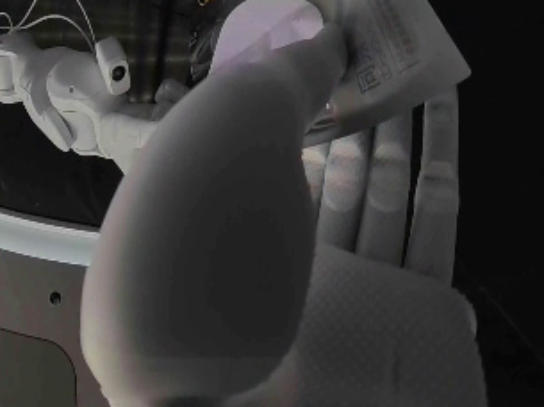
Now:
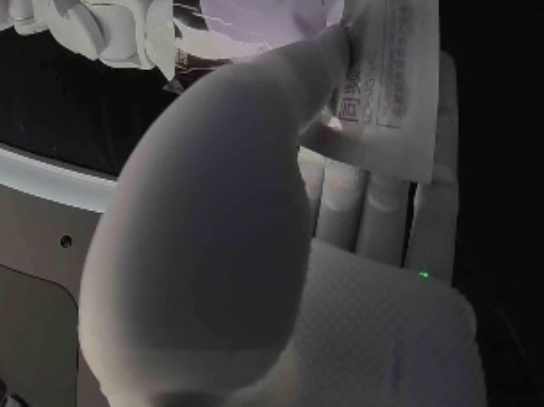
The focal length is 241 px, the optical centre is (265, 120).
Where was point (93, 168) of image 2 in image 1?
[77, 222]
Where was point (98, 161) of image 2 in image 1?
[82, 213]
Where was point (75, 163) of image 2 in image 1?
[60, 218]
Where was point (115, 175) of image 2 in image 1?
[98, 227]
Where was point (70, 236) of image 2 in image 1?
[59, 292]
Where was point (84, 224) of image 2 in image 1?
[72, 278]
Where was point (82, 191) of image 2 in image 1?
[69, 246]
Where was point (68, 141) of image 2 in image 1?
[51, 197]
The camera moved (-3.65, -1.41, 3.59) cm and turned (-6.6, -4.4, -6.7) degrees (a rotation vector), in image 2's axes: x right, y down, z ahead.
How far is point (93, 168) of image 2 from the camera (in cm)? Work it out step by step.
Same point in image 1: (77, 222)
Lens distortion: too large to triangulate
Depth by eye ≈ 133.9 cm
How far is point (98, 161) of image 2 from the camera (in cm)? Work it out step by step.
Same point in image 1: (82, 213)
Lens distortion: too large to triangulate
Depth by eye ≈ 133.0 cm
